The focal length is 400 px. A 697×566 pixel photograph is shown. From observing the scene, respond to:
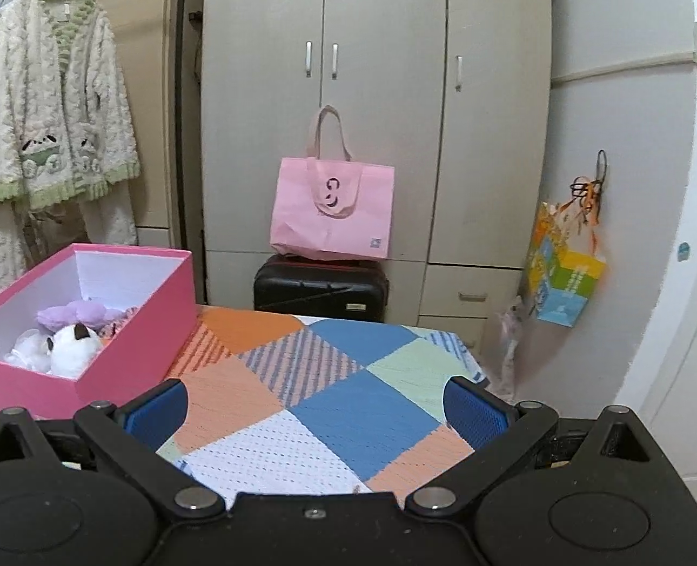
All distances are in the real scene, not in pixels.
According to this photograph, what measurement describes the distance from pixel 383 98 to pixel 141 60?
2.628 ft

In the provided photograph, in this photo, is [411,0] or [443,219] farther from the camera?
[443,219]

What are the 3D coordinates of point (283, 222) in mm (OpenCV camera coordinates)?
(-170, -162, 1056)

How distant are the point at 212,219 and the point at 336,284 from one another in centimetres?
45.5

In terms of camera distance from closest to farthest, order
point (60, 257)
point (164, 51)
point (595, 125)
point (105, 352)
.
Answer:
point (105, 352) → point (60, 257) → point (595, 125) → point (164, 51)

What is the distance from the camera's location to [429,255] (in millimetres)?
1245

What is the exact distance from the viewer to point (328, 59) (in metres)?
1.000

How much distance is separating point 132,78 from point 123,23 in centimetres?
21.4

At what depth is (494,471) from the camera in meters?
0.064

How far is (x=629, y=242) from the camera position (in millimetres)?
694

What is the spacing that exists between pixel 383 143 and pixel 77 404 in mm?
1028

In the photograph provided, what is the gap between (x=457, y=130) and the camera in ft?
3.566

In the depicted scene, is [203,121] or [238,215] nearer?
[203,121]

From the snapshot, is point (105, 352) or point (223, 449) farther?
point (223, 449)

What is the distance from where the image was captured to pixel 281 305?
105.1 centimetres

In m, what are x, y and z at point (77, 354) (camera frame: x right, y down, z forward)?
(-0.262, 0.069, 0.324)

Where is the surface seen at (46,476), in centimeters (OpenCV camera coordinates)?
(-5.0, 3.3, 4.8)

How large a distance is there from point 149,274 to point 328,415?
314 mm

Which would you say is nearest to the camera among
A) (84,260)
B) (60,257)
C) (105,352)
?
(105,352)

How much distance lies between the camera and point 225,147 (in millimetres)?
1091

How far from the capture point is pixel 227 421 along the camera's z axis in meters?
0.381

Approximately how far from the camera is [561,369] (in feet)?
3.155

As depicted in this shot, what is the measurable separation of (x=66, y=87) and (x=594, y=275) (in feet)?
4.694
